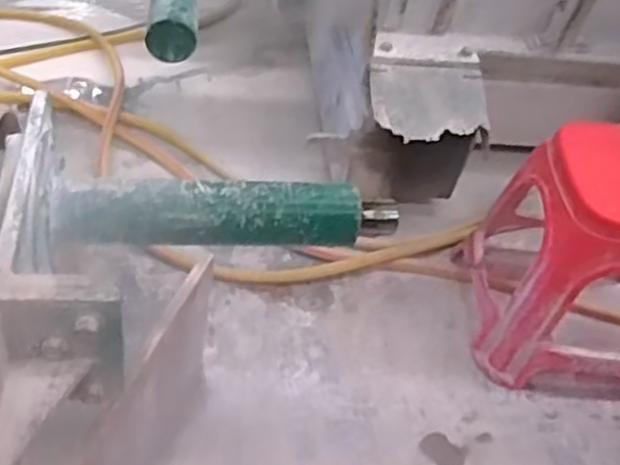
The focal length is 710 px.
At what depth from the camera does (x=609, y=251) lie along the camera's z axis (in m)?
1.369

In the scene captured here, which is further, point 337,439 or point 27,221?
point 337,439

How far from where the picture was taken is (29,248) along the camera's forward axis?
2.667 ft

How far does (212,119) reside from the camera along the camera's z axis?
81.28 inches

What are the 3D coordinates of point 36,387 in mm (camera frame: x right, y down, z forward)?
(-299, 167, 761)

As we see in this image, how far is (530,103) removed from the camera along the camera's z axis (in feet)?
6.443

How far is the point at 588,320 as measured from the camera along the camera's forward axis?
1.752 m

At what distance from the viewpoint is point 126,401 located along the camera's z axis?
1018mm

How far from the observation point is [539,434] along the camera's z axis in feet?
5.083

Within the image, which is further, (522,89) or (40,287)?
(522,89)

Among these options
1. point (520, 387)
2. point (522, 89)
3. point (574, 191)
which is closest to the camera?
point (574, 191)

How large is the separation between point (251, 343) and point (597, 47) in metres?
1.102

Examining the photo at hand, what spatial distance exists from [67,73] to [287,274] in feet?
3.176

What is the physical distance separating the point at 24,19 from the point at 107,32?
26.0cm

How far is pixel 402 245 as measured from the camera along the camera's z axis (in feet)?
6.001

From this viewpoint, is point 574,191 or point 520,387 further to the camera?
point 520,387

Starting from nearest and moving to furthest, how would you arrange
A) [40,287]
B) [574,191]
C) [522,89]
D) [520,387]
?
[40,287]
[574,191]
[520,387]
[522,89]

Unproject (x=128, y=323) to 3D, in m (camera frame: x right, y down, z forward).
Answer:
(-0.429, 0.209, 1.644)

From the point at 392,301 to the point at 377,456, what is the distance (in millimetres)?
394

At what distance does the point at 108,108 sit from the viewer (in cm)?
193.8

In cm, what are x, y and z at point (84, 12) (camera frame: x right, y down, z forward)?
(-72.4, -70.2, 214.3)

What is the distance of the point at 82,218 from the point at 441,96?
1.004 meters

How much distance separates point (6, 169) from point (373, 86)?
966 mm
